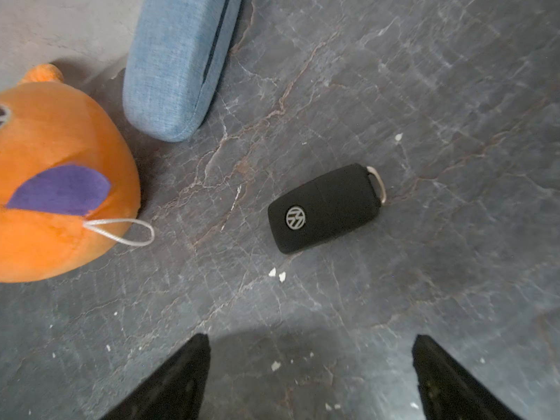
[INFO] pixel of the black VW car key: <324, 209>
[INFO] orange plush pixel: <53, 174>
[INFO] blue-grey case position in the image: <177, 65>
